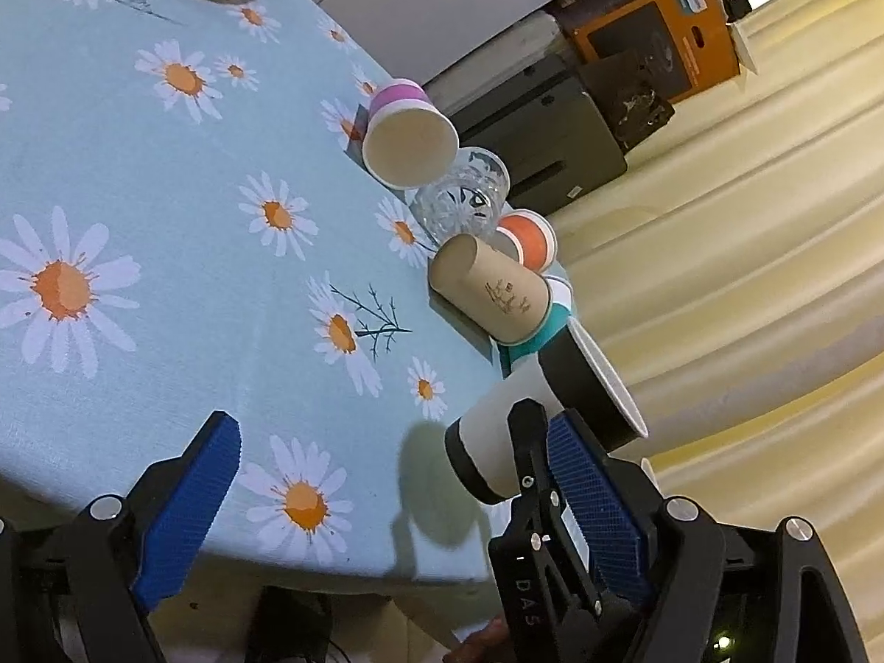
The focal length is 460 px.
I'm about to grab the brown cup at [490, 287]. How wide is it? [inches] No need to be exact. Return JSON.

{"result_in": 2}

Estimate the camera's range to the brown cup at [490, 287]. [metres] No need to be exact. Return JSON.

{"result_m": 0.33}

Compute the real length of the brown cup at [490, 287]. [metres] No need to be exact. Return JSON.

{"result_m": 0.10}

